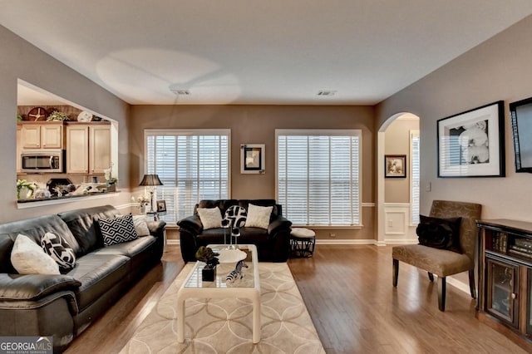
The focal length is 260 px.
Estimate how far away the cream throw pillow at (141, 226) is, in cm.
399.4
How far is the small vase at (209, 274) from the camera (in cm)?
237.3
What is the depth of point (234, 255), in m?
3.018
